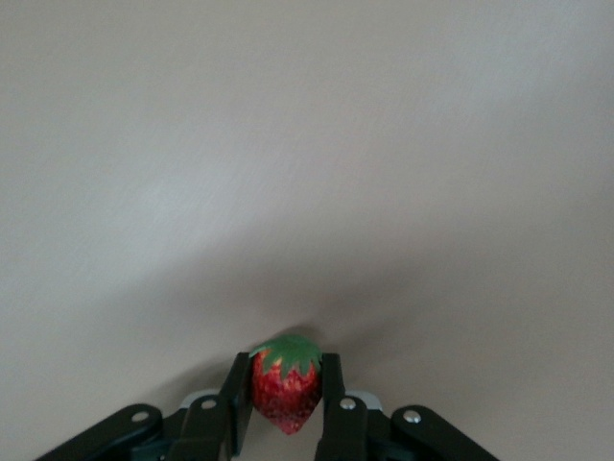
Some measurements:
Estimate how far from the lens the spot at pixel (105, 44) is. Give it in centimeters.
Approximately 16.5 cm
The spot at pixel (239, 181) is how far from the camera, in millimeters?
Approximately 172 mm
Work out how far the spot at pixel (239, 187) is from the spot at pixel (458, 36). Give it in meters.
Approximately 0.136 m
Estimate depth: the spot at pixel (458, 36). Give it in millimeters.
Approximately 190 mm
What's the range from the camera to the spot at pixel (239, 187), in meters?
Approximately 0.172 m
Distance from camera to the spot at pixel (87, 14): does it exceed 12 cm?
Yes
